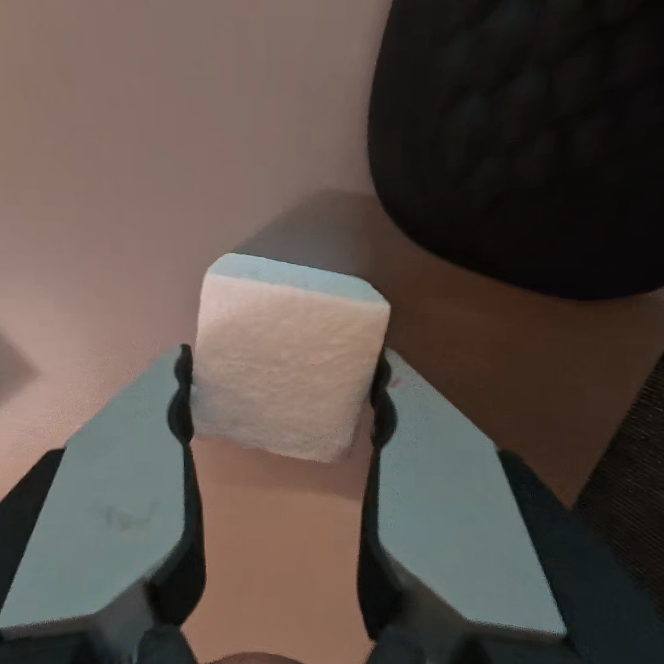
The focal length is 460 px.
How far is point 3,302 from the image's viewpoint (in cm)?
15.4

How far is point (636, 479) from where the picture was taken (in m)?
0.198

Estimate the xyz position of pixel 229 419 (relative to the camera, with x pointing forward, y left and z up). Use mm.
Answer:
(122, 29, -25)

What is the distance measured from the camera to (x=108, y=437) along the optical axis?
0.088m

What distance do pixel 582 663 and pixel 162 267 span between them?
151mm

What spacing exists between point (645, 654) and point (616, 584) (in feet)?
0.033

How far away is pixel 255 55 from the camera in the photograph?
14.6 centimetres

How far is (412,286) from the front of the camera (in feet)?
0.559

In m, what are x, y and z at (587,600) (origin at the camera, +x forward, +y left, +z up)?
(0.064, -0.036, -0.039)

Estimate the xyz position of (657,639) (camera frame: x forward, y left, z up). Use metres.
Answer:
(0.060, -0.043, -0.041)

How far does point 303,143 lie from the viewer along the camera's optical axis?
0.154m

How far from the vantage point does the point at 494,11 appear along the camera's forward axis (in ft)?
0.440

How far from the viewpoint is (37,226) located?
150 millimetres

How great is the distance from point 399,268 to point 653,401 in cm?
12.0

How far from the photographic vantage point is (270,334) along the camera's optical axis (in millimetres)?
117
